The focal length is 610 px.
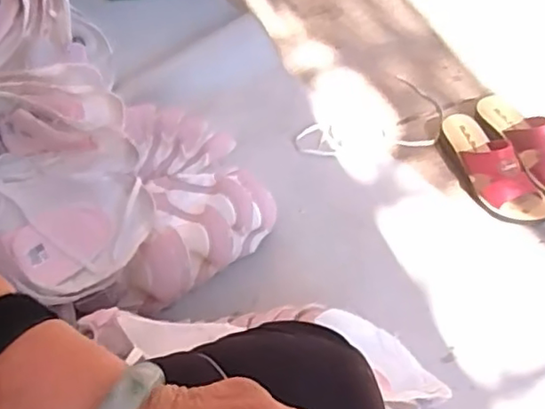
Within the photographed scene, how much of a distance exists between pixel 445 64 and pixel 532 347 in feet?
1.83

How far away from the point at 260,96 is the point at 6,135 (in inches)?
17.54

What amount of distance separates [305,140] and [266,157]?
7.4 centimetres

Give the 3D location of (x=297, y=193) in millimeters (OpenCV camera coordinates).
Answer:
(40, -18, 987)

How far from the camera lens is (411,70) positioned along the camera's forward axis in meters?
1.14

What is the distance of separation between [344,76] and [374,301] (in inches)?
18.91

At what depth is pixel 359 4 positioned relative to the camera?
1.27 metres

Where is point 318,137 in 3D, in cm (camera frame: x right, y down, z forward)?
(7.9, -11.4, 104.5)

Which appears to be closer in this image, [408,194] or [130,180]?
[130,180]

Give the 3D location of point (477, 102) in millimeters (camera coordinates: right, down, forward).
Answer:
(353, -175, 1059)

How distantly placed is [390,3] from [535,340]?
742 millimetres

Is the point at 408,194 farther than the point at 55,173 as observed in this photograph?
Yes

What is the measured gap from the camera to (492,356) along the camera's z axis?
820 millimetres

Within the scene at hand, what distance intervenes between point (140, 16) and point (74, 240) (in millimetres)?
689

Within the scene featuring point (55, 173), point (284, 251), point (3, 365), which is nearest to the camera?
point (3, 365)

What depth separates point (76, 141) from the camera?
0.78 m

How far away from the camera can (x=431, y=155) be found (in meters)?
1.03

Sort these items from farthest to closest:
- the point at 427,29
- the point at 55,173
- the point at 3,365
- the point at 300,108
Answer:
1. the point at 427,29
2. the point at 300,108
3. the point at 55,173
4. the point at 3,365

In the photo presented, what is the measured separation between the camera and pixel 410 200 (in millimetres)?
969

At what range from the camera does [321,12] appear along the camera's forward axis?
125.3cm

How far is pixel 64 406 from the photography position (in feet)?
0.79

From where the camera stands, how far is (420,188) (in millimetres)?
986

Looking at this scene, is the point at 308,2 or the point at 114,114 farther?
the point at 308,2
